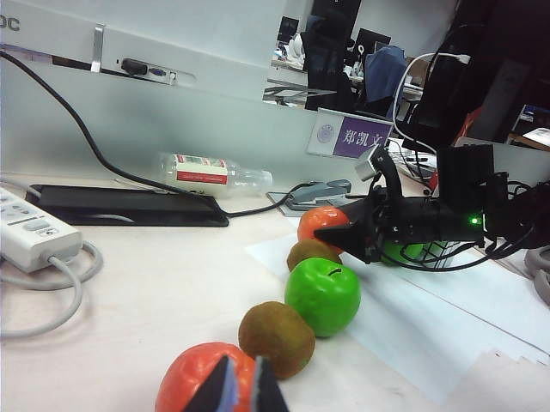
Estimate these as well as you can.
- If a card slides sideways across the lens and the power strip is still visible after the kiwi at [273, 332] is hidden, which side did the card come from, right or left?
- Right.
- Moving the power strip the greatest distance sideways to touch a side border, which border, right or left, would it touch?
- Right.
